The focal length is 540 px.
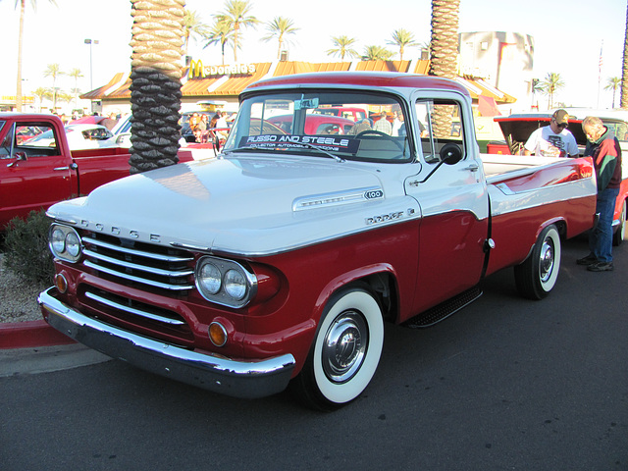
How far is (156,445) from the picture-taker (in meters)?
2.95

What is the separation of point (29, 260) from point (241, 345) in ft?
10.5

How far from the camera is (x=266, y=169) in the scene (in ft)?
11.7

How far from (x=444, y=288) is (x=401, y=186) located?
2.94 ft

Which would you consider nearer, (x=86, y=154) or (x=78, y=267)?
(x=78, y=267)

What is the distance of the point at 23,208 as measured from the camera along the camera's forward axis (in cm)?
691

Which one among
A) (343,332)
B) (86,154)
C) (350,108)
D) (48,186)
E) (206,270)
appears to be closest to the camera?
(206,270)

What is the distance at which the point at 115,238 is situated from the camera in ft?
10.00

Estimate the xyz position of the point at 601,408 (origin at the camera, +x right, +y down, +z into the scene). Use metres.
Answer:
(1.81, 1.09, 3.41)

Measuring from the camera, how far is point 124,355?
2918 mm

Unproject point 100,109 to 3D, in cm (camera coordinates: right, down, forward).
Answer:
(-1660, -981, 4222)

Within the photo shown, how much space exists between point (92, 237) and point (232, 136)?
1.56 meters

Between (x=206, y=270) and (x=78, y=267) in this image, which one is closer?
(x=206, y=270)

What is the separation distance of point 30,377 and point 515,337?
12.4ft

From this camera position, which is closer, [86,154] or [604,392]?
[604,392]

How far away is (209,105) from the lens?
2897 cm

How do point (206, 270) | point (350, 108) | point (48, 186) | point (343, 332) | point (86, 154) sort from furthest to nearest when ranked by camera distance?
point (86, 154) > point (48, 186) > point (350, 108) > point (343, 332) > point (206, 270)

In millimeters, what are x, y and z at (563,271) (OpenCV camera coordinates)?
(3091, 443, 6719)

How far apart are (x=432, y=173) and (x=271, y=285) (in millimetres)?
1695

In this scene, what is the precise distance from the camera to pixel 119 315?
3074 mm

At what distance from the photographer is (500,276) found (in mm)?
6531

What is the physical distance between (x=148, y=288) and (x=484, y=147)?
41.4ft

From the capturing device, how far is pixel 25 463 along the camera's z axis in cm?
278
